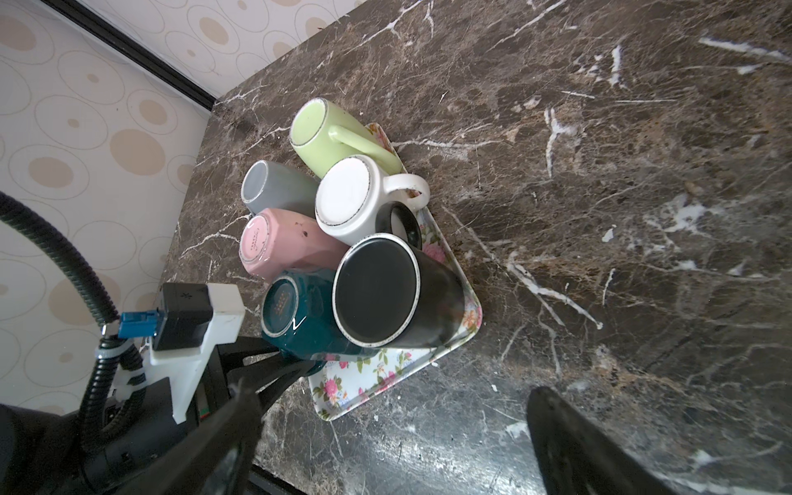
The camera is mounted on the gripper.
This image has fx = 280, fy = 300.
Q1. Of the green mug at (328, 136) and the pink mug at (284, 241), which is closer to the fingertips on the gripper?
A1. The pink mug

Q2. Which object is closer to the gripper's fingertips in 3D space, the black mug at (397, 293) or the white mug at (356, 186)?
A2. The black mug

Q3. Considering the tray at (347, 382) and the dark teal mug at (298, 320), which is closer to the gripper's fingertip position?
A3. The dark teal mug

